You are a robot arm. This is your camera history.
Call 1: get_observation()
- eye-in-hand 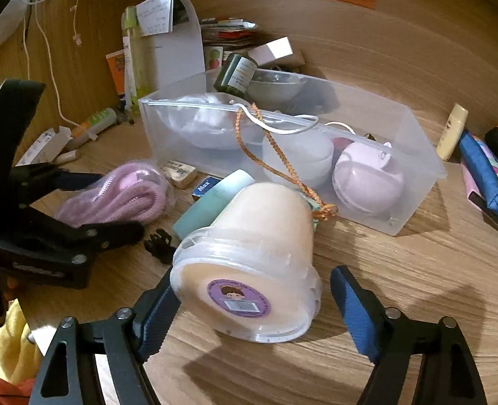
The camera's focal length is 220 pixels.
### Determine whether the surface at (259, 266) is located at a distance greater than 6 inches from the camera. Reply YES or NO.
NO

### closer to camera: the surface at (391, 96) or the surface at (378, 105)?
surface at (378, 105)

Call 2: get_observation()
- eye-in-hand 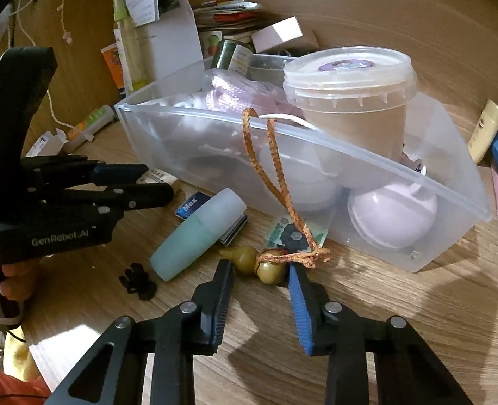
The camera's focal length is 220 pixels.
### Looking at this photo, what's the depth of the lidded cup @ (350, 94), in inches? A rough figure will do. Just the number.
3

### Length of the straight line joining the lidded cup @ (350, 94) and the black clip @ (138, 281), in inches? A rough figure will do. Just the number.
6

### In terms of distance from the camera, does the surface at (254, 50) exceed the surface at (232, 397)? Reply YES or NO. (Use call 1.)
YES

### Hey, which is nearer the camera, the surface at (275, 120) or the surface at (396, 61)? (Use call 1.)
surface at (275, 120)

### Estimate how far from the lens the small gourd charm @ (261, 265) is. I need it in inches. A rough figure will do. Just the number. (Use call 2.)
5

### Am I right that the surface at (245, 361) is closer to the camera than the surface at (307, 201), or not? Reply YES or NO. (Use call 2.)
YES

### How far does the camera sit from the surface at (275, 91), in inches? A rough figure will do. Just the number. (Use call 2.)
6

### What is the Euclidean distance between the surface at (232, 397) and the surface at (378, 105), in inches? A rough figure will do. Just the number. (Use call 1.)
12

